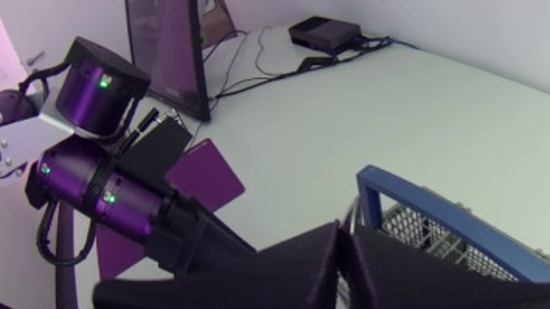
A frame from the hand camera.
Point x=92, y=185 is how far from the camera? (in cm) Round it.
25 centimetres

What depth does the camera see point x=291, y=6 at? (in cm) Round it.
138 centimetres

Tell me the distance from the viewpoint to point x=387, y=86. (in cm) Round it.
76 centimetres

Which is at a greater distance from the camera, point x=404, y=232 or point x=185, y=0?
point x=185, y=0

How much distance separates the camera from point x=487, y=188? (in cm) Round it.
46 centimetres

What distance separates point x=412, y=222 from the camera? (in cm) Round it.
34 centimetres

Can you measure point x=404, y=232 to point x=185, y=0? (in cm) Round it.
72 centimetres

